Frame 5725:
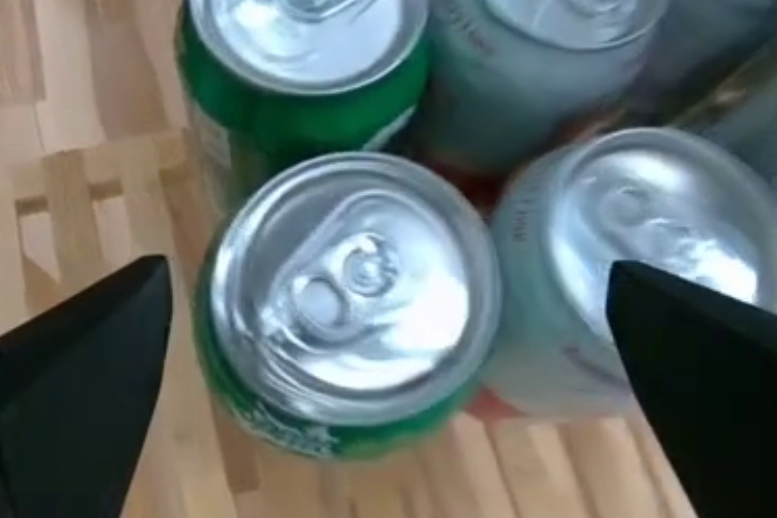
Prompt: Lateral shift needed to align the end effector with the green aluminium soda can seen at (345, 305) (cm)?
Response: left 1.0

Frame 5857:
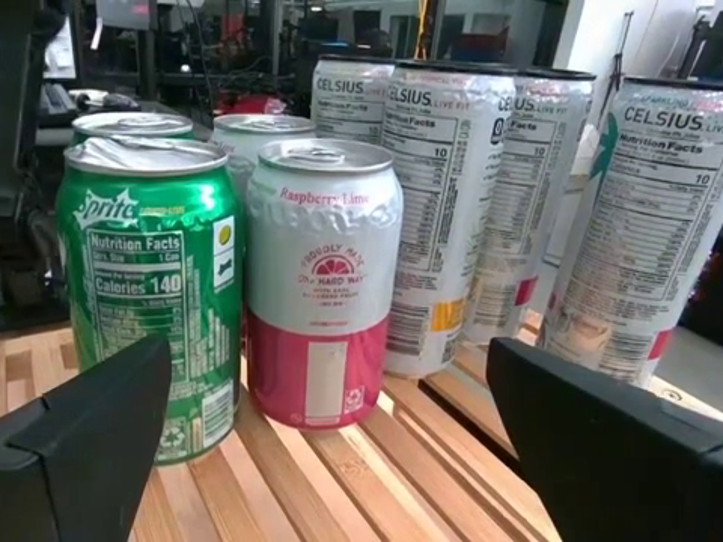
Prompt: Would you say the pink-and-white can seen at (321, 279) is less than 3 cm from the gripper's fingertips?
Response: No

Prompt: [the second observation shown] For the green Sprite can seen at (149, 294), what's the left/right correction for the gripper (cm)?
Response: left 5.9

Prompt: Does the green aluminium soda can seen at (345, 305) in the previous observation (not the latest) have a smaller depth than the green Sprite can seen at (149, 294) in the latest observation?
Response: Yes

